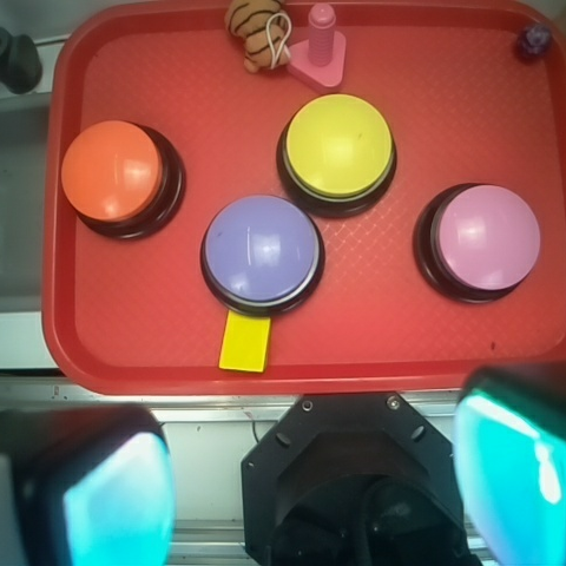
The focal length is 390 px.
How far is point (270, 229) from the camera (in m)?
0.25
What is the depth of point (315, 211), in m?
0.28
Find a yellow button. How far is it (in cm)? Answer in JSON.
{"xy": [339, 146], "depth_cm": 25.8}
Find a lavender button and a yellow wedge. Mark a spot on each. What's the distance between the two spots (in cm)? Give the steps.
Lavender button: at (260, 250), depth ≈ 25.2 cm
Yellow wedge: at (245, 343), depth ≈ 26.8 cm
Gap across the image ≈ 6.4 cm
Depth gap = 26.8 - 25.2 = 1.6 cm
Distance = √(gap across the image² + depth gap²) = √(6.4² + 1.6²) = 6.6 cm
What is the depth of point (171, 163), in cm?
27.3
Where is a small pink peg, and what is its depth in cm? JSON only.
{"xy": [323, 46], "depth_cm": 26.8}
